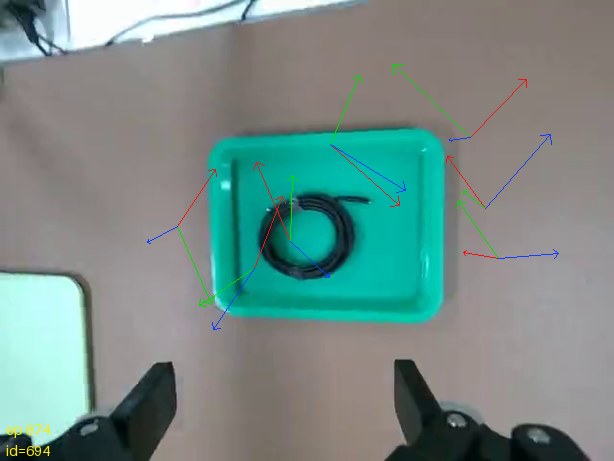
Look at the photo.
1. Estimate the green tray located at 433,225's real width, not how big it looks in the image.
Around 340 millimetres
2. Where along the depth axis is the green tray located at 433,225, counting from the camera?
Around 509 millimetres
